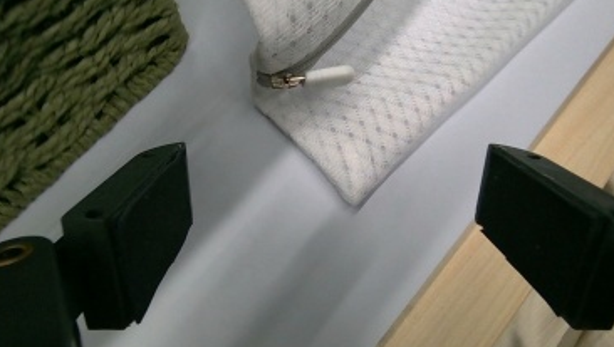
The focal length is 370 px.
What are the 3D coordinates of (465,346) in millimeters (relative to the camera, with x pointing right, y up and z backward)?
(67, -73, -154)

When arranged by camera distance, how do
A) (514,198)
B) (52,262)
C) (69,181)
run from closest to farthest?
(52,262), (514,198), (69,181)

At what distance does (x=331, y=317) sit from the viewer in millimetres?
136

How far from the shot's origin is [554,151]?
0.176m

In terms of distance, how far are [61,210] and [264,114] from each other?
8.3cm

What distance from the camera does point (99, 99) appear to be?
4.97 inches

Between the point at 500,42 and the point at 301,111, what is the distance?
0.311 feet

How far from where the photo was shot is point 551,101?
0.161 m

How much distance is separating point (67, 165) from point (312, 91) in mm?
96

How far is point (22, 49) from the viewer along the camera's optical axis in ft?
0.301

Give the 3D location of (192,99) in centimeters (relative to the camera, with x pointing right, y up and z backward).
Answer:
(-4.6, 3.0, -14.5)

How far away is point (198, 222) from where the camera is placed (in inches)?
5.42

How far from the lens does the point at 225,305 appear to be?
133 mm

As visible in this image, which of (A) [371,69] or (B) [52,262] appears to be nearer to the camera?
(B) [52,262]

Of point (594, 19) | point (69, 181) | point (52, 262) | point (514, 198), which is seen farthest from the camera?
point (594, 19)

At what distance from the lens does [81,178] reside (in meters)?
0.136

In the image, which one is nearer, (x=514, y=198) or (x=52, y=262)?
(x=52, y=262)

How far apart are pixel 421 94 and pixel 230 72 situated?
81 millimetres

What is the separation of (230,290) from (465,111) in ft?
0.397

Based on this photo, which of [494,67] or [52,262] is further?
[494,67]

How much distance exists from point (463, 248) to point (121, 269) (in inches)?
5.55

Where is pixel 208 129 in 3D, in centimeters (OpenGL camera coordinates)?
(-3.9, 1.7, -14.4)

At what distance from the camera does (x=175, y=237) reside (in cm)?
9.1
